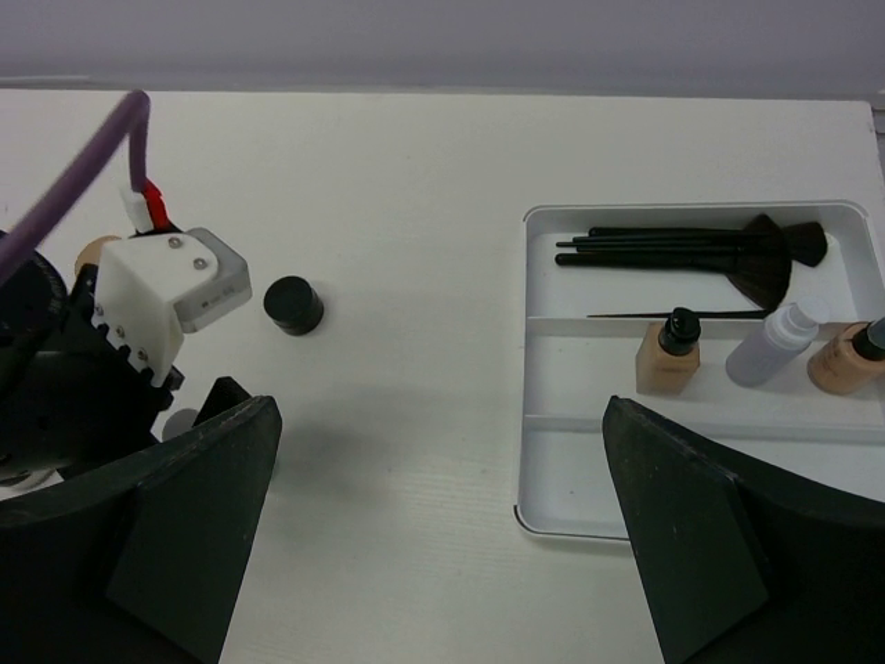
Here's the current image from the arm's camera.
**Would it be wrong to deny that the tan square bottle @ column 668, row 358 is to the left of the dark cap @ column 293, row 305, from the camera's perspective?
[1] no
[2] yes**
1

**In this photo, which edge of the dark cap @ column 293, row 305 faces toward the tan square bottle @ column 668, row 358: left or right?
[1] right
[2] left**
1

